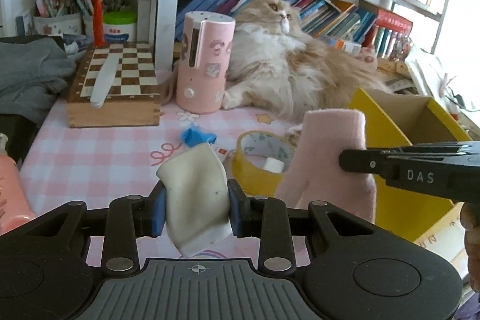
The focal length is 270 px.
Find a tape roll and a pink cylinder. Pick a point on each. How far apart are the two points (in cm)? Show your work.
Tape roll: pixel (255, 145), depth ≈ 37.6 cm
Pink cylinder: pixel (207, 35), depth ≈ 39.1 cm
Gap across the image ≈ 17.7 cm
Depth gap = 39.1 - 37.6 = 1.5 cm
Total distance = √(gap across the image² + depth gap²) = √(17.7² + 1.5²) = 17.8 cm
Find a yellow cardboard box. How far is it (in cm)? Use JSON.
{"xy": [409, 214], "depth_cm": 22.6}
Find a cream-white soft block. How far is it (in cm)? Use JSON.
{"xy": [193, 176], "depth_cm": 13.3}
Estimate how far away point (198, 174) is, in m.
0.13
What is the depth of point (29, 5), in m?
0.61
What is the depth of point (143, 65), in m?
0.50
